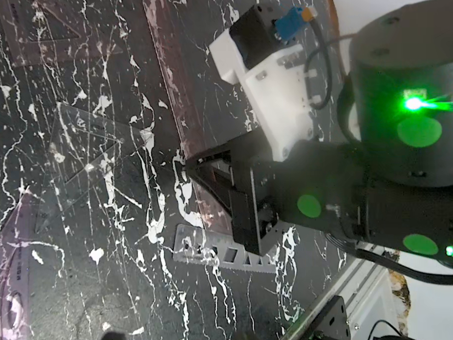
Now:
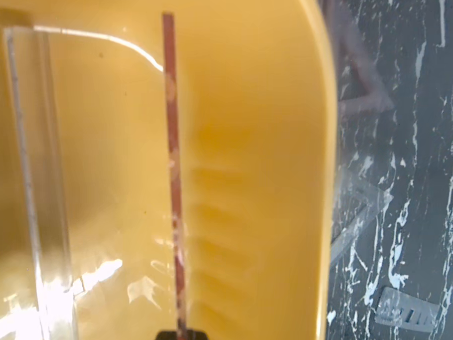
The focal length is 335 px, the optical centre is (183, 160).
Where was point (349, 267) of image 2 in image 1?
[110, 204]
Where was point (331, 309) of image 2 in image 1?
[93, 247]
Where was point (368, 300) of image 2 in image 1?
[156, 239]
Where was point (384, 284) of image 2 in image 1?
[177, 222]
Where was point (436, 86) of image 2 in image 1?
[189, 37]
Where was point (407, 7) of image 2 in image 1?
out of view
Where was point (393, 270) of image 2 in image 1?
[187, 209]
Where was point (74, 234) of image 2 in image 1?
out of view
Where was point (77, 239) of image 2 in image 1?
out of view
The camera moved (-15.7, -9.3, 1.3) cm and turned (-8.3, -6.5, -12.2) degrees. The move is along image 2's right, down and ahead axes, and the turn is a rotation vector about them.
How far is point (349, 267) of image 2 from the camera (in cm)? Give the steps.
In image 1: (110, 204)
Lens distortion: small, but non-square pixels can throw off triangulation
Depth: about 25.6 cm
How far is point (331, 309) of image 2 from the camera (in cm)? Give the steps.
In image 1: (93, 247)
Lens distortion: small, but non-square pixels can throw off triangulation
Depth: about 25.0 cm
